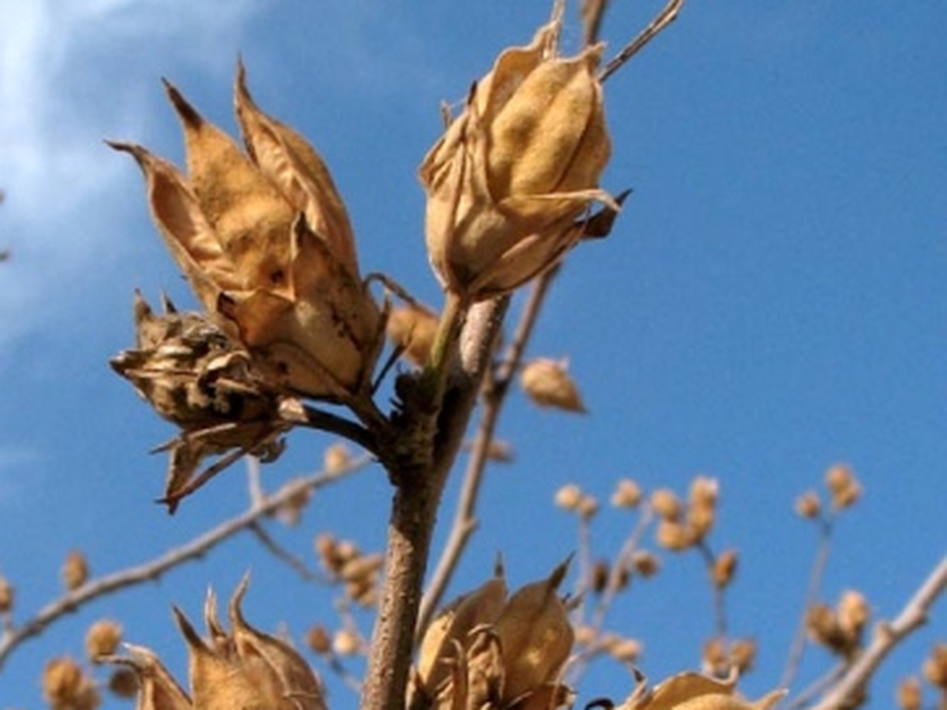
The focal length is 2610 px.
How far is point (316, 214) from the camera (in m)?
0.190
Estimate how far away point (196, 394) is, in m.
0.194
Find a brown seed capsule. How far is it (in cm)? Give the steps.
Position in the image: (266, 248)
Edges: (167, 84), (352, 391)
Apparent size = sqrt((352 - 167)^2 + (391 - 84)^2) = 358 px
True size: about 2.6 cm
Distance from the camera = focal length * true size / apparent size = 2610 * 2.6 / 358 = 19.0 cm
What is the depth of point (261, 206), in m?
0.189
